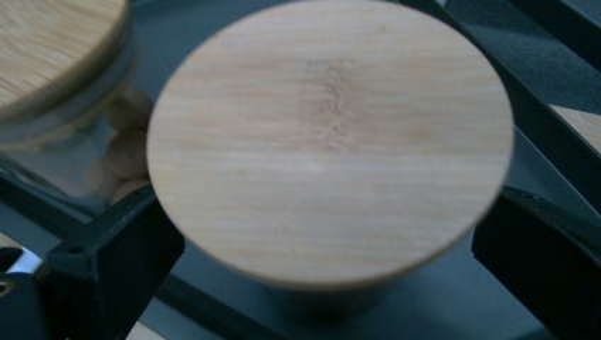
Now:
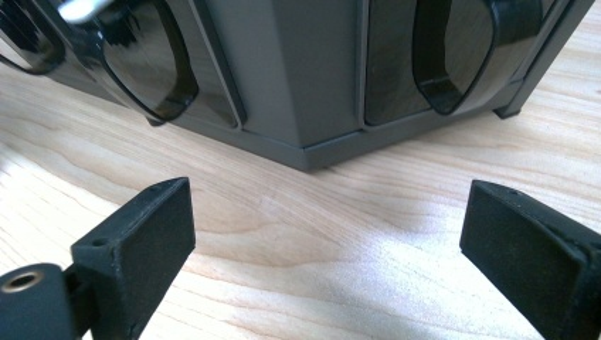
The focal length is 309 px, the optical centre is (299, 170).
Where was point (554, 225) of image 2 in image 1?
on the gripper
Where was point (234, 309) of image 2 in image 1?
out of view
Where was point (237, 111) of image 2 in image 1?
out of view
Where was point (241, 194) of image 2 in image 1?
out of view
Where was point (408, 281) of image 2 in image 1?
out of view
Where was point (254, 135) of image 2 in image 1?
out of view
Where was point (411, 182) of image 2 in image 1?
out of view
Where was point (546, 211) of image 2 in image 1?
on the gripper
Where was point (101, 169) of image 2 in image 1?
out of view
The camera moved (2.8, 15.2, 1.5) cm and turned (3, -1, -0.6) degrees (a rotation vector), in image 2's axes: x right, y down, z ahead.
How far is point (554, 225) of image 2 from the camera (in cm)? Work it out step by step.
In image 1: it moves with the camera, so can't triangulate
Depth by eye ≈ 6.6 cm
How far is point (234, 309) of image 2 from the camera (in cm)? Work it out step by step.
In image 1: out of view, so can't triangulate
Depth by eye ≈ 14.6 cm
